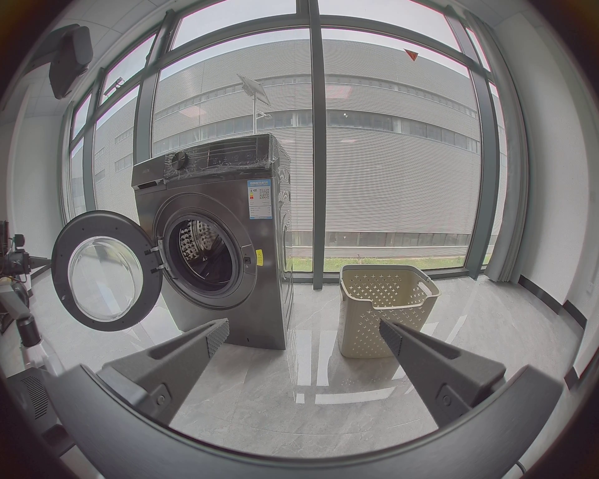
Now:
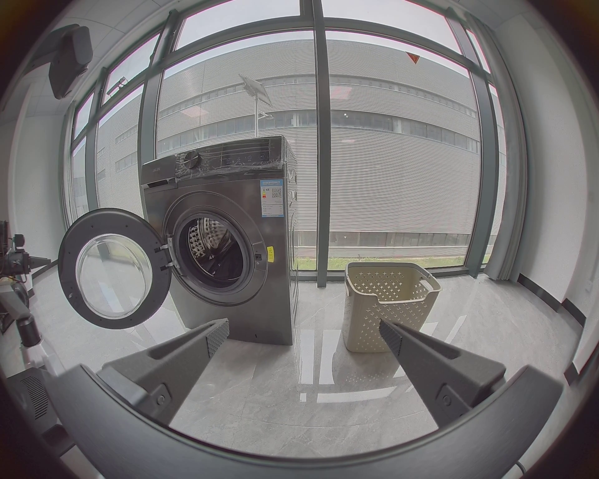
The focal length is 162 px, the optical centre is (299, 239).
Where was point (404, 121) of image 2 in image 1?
[404, 121]
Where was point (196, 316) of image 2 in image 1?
[190, 318]
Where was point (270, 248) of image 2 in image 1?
[258, 251]
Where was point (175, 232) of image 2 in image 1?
[165, 234]
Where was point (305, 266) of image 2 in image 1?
[303, 266]
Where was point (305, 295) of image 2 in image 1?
[300, 297]
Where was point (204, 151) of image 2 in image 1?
[191, 152]
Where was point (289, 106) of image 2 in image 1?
[288, 106]
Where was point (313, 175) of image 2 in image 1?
[309, 175]
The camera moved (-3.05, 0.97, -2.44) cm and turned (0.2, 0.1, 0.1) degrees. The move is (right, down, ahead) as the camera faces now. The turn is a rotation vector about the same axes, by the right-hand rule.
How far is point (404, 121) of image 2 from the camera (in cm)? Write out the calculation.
Same point in image 1: (404, 121)
Lens distortion: too large to triangulate
Depth ~ 83.9 cm
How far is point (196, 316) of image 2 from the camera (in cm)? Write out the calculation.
Same point in image 1: (190, 318)
Lens distortion: too large to triangulate
Depth ~ 65.1 cm
